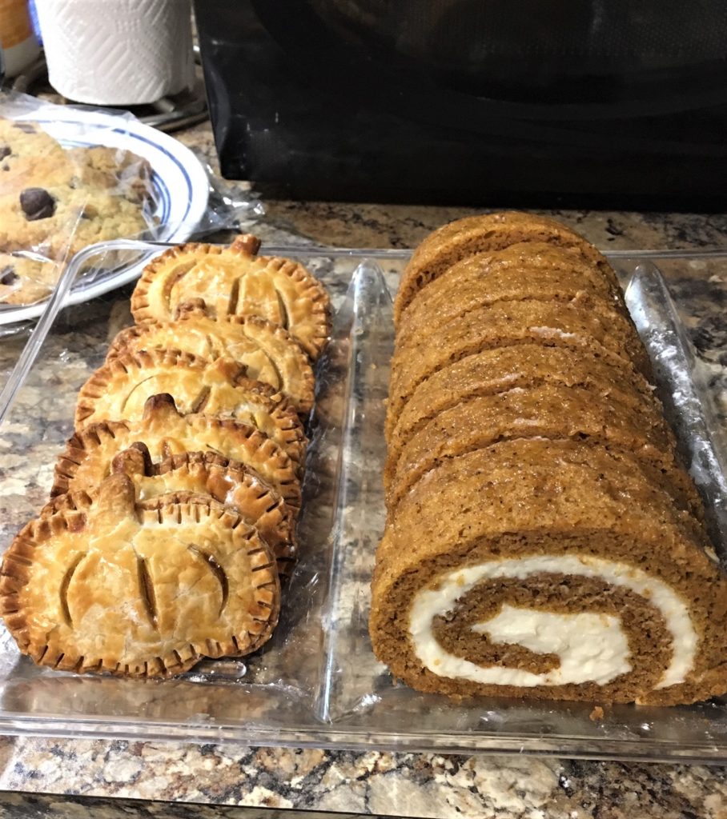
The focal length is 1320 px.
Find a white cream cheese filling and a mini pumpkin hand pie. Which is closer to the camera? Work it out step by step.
White cream cheese filling: pixel (549, 629), depth ≈ 42.1 cm
Mini pumpkin hand pie: pixel (171, 441), depth ≈ 46.9 cm
Comparison: 42.1 < 46.9
Answer: white cream cheese filling
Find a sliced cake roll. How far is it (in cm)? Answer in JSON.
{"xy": [542, 422], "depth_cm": 42.0}
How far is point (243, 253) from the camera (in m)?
0.564
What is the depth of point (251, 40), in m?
0.567
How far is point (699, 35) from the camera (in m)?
0.549
